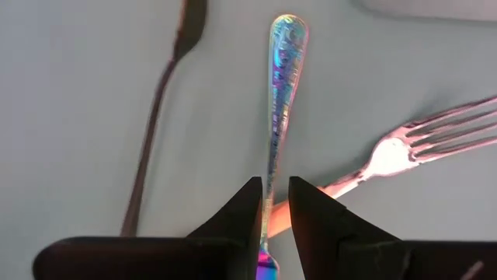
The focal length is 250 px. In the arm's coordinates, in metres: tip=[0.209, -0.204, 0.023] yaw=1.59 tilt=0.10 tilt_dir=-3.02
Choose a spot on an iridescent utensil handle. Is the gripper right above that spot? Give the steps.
Iridescent utensil handle: pixel (280, 101)
Going straight down, the gripper lands at: (270, 166)
Offset right in the image ≈ 0.005 m
Offset up in the image ≈ 0.034 m
Image right, in the arm's axes = (cos(yaw), sin(yaw)) = (cos(1.59), sin(1.59)) = (-0.019, 1.000)
Image up, in the arm's axes = (-sin(yaw), cos(yaw)) = (-1.000, -0.019)
Move = offset right × image right + offset up × image up = 0.005 × (-0.019, 1.000) + 0.034 × (-1.000, -0.019) = (-0.034, 0.004) m
Target = tip + move = (0.209, -0.204) + (-0.034, 0.004) = (0.175, -0.200) m
Distance to move = √((-0.034)² + 0.004²) = 0.034 m
Lined up (within 0.02 m)? 0.034 ≥ 0.02, so no
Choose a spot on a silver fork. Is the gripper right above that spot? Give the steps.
Silver fork: pixel (423, 140)
Going straight down, the gripper lands at: (270, 166)
Offset right in the image ≈ 0.076 m
Offset up in the image ≈ 0.016 m
Image right, in the arm's axes = (cos(yaw), sin(yaw)) = (cos(1.59), sin(1.59)) = (-0.019, 1.000)
Image up, in the arm's axes = (-sin(yaw), cos(yaw)) = (-1.000, -0.019)
Move = offset right × image right + offset up × image up = 0.076 × (-0.019, 1.000) + 0.016 × (-1.000, -0.019) = (-0.017, 0.076) m
Target = tip + move = (0.209, -0.204) + (-0.017, 0.076) = (0.192, -0.128) m
Distance to move = √((-0.017)² + 0.076²) = 0.078 m
Lined up (within 0.02 m)? 0.078 ≥ 0.02, so no
